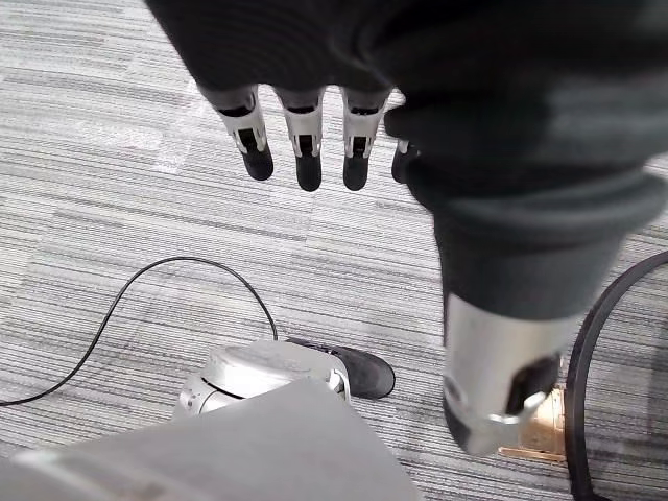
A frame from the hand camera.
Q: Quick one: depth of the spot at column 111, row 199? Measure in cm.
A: roughly 62.0 cm
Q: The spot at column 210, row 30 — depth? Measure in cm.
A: roughly 7.3 cm
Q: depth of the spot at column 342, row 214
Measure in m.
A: roughly 0.605 m
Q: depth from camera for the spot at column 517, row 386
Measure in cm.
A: roughly 8.6 cm
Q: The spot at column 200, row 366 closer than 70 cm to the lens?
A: yes
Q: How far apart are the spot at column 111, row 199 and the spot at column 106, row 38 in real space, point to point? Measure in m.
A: roughly 0.448 m
